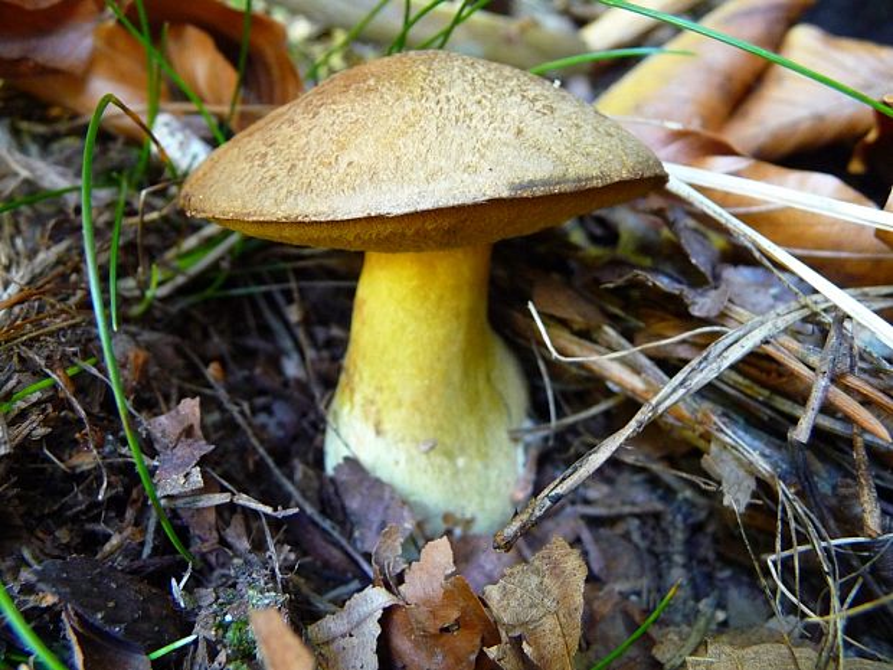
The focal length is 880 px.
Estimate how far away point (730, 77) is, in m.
0.201
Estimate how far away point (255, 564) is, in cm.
13.6
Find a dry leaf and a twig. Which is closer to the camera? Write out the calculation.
Dry leaf: at (807, 226), depth ≈ 16.7 cm
Twig: at (653, 409), depth ≈ 14.1 cm
Comparison: 14.1 < 16.7
Answer: twig
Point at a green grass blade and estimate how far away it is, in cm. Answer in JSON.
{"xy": [102, 323], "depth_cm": 13.0}
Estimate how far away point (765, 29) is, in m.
0.214
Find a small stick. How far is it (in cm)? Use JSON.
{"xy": [820, 383], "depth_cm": 14.2}
